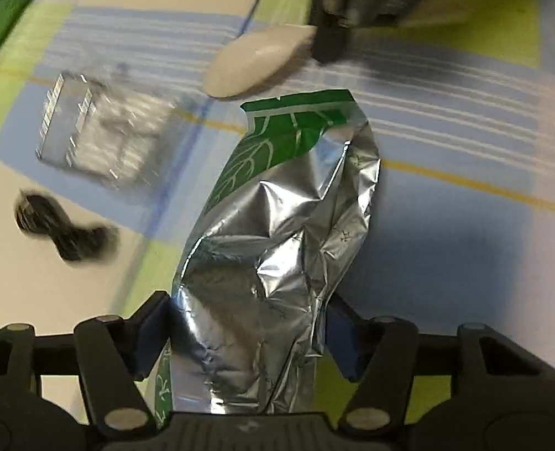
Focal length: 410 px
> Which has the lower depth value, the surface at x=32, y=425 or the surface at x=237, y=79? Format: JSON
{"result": "surface at x=32, y=425"}
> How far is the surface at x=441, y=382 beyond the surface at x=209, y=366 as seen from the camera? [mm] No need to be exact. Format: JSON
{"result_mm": 31}
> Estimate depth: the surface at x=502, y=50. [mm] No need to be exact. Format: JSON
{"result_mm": 181}
